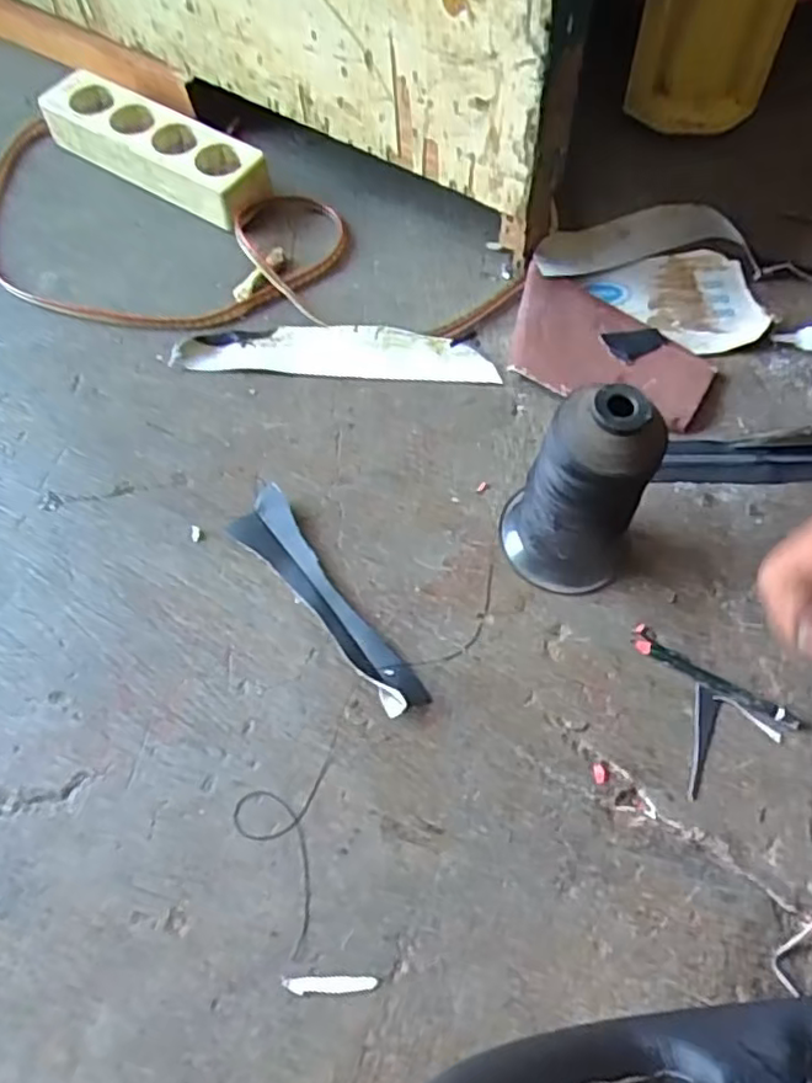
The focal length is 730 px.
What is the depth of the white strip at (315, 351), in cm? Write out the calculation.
Endpoints: (174, 347), (494, 363)
Actual size ≈ 23.2 cm
Size in the image = √((494 - 174)² + (363 - 347)²) = 320 px
Distance = focal length · actual size / size in the image = 730 · 23.2 / 320 = 52.9 cm
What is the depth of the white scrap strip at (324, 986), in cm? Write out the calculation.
Endpoints: (283, 986), (379, 983)
Actual size ≈ 4.7 cm
Size in the image = √((379 - 283)² + (986 - 983)²) = 96 px
Distance = focal length · actual size / size in the image = 730 · 4.7 / 96 = 35.7 cm
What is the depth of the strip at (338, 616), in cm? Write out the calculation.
Endpoints: (252, 508), (424, 707)
Actual size ≈ 15.9 cm
Size in the image = √((424 - 252)² + (707 - 508)²) = 263 px
Distance = focal length · actual size / size in the image = 730 · 15.9 / 263 = 44.1 cm
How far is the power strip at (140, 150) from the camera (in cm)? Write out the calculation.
Endpoints: (44, 92), (260, 199)
Actual size ≈ 19.7 cm
Size in the image = √((260 - 44)² + (199 - 92)²) = 241 px
Distance = focal length · actual size / size in the image = 730 · 19.7 / 241 = 59.7 cm
